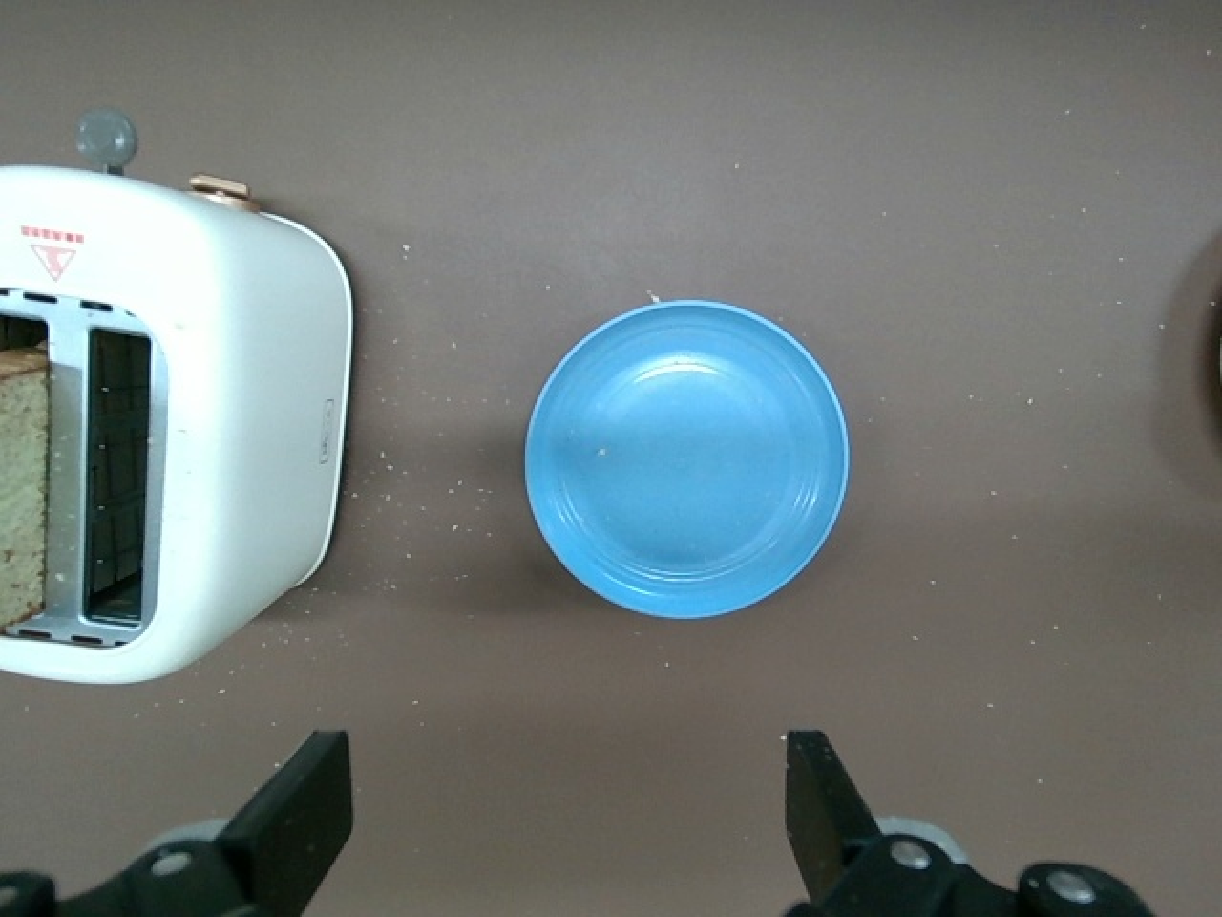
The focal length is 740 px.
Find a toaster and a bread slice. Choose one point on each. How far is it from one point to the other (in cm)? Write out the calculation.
Toaster: at (188, 310), depth ≈ 29.6 cm
Bread slice: at (23, 367), depth ≈ 29.3 cm
Gap in the image plane ≈ 6.8 cm
Depth gap = 29.6 - 29.3 = 0.3 cm
Total distance = √(gap in the image plane² + depth gap²) = √(6.8² + 0.3²) = 6.8 cm
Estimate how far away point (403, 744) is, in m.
0.51
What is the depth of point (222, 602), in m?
0.34
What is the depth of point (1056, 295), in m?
0.47
